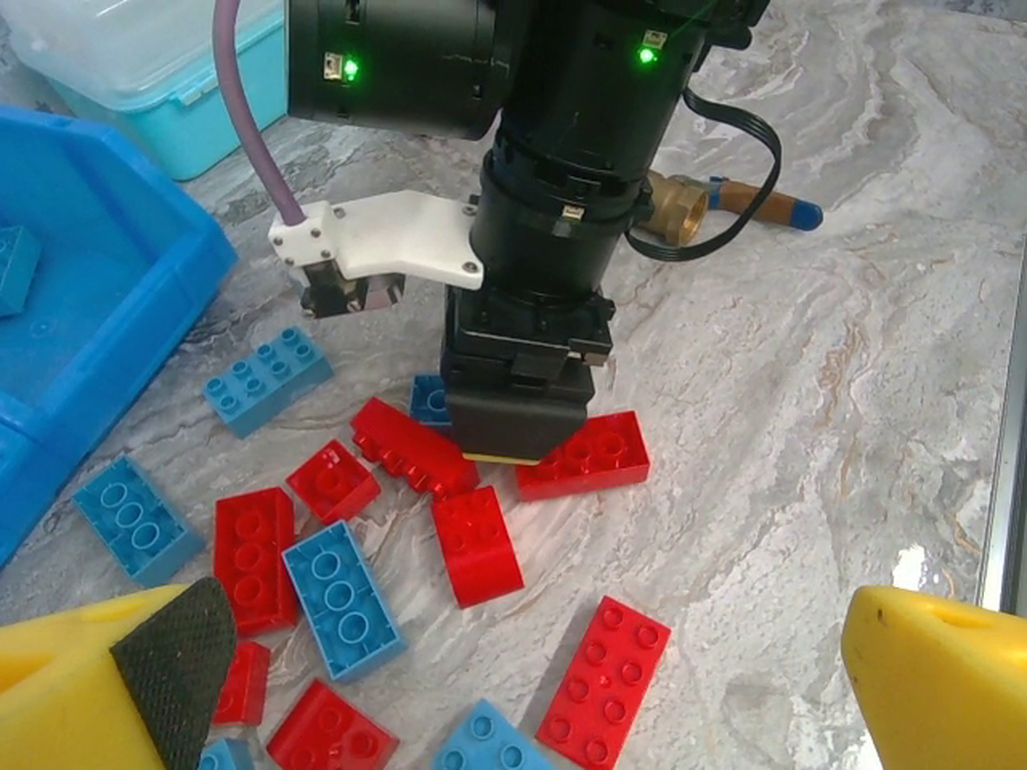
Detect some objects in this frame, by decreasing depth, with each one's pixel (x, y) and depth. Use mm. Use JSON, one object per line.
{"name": "blue plastic bin", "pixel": [182, 121], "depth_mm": 440}
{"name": "blue plastic bin", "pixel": [127, 262], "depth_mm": 422}
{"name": "blue toy brick", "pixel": [20, 252], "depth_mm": 416}
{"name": "clear plastic container", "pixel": [113, 53], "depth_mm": 395}
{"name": "brass valve", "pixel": [681, 209], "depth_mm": 386}
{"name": "blue toy brick", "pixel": [259, 387], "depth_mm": 341}
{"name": "red toy brick", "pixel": [332, 483], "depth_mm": 313}
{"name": "blue toy brick", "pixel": [145, 534], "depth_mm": 304}
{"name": "red toy brick", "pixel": [430, 462], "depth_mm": 303}
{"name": "red toy brick", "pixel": [252, 531], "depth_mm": 301}
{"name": "red toy brick", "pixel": [478, 554], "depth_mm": 288}
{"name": "blue toy brick", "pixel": [353, 628], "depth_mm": 277}
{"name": "red toy brick", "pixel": [243, 697], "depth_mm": 261}
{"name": "red toy brick", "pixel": [323, 732], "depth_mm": 251}
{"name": "red toy brick", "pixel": [589, 719], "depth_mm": 247}

